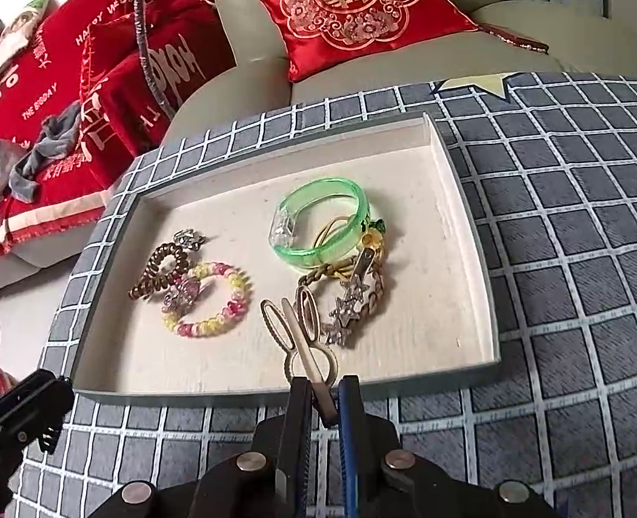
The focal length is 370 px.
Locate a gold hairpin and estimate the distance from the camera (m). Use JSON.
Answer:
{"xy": [298, 330], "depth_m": 0.140}

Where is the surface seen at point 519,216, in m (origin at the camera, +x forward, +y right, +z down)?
(0.230, 0.138, -0.032)

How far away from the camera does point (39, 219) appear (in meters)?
1.005

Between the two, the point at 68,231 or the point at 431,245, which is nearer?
the point at 431,245

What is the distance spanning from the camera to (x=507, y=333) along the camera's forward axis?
0.613ft

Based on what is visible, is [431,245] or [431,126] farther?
[431,126]

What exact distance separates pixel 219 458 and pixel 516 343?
0.185m

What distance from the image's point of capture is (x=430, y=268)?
22.7 centimetres

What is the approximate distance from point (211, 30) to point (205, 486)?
1405mm

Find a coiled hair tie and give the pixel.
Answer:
(159, 273)

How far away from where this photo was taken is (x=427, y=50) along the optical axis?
0.606m

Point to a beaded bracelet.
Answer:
(210,309)

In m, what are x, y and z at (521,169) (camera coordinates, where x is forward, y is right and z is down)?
(0.254, 0.156, -0.073)

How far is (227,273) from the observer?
0.874 ft

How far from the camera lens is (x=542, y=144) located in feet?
0.866

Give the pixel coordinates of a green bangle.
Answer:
[322,221]

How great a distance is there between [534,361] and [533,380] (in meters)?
0.011

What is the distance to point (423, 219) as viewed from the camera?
9.92 inches

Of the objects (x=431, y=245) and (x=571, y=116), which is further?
(x=571, y=116)

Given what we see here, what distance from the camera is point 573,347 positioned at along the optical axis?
16.8 cm

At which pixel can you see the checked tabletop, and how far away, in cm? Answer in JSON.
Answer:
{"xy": [604, 306], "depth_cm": 17.3}

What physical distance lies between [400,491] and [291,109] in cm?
41.3
